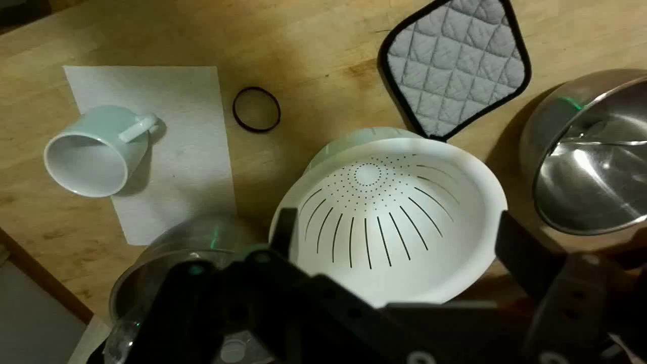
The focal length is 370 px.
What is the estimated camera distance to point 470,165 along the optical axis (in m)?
0.37

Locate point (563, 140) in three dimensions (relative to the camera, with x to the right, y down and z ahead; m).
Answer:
(0.331, -0.060, 0.516)

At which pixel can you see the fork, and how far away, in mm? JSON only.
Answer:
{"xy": [601, 142], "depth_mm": 505}

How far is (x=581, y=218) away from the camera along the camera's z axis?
19.99 inches

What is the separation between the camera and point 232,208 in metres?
0.56

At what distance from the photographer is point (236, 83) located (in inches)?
17.98

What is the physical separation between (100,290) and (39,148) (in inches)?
11.38

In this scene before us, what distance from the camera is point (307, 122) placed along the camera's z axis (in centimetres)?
49.1

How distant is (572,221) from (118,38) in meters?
0.61

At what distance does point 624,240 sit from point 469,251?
1.353 feet

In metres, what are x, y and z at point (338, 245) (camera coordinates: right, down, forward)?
(0.019, 0.090, 0.537)

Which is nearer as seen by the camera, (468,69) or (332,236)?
(468,69)

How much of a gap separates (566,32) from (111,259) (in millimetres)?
737

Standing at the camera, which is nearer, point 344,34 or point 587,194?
point 344,34

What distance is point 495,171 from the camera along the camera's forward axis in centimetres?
56.5

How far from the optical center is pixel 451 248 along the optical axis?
49.0 centimetres

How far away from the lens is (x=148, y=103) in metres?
0.46

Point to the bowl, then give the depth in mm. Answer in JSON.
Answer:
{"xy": [549, 121], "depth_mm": 427}

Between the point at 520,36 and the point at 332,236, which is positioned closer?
the point at 520,36
